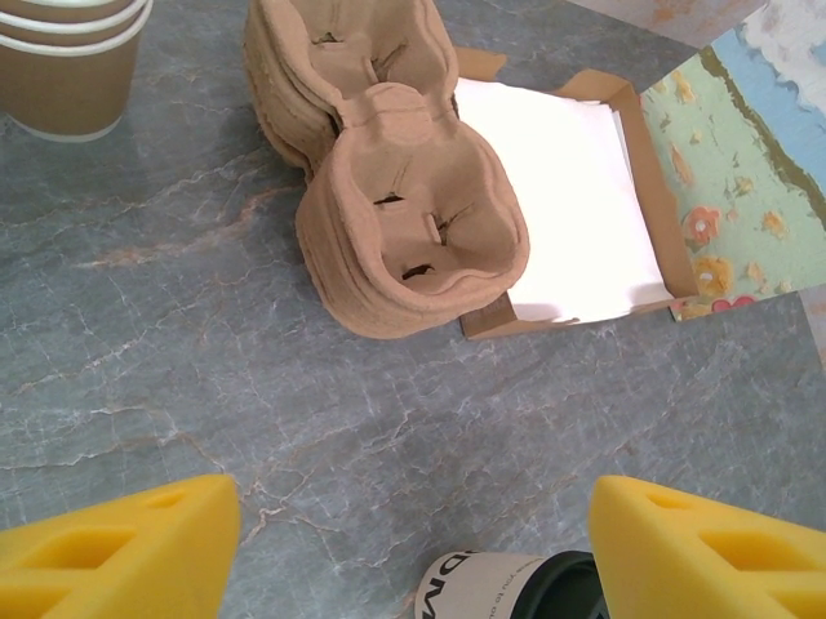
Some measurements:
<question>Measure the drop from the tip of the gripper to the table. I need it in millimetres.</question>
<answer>216</answer>
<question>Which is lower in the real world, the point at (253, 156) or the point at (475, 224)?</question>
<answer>point at (253, 156)</answer>
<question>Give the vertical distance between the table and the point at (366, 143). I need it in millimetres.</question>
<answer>101</answer>
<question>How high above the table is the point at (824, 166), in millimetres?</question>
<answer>155</answer>
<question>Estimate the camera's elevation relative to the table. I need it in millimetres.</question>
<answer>304</answer>
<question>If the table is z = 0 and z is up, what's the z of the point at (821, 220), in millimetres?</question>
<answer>140</answer>
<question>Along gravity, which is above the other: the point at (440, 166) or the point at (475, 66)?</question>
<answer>point at (440, 166)</answer>
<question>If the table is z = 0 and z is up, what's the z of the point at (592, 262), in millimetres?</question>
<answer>34</answer>
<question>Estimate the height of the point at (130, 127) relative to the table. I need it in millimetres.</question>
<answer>0</answer>
